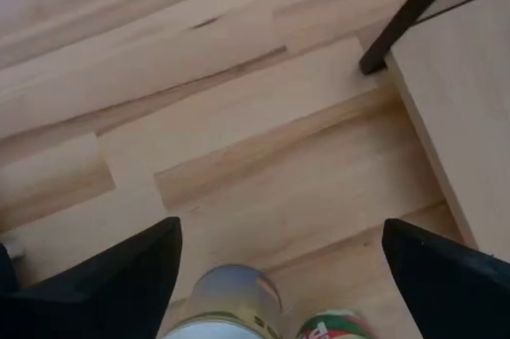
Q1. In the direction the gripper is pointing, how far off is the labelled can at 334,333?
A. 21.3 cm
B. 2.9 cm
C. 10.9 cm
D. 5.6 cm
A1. D

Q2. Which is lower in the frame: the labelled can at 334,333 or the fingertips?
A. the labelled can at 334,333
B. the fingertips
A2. A

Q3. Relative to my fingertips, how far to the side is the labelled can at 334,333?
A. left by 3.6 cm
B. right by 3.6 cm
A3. B

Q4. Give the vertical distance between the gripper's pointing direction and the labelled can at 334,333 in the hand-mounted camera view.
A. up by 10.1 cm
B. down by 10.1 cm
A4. B

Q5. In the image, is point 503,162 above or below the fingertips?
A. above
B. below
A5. A

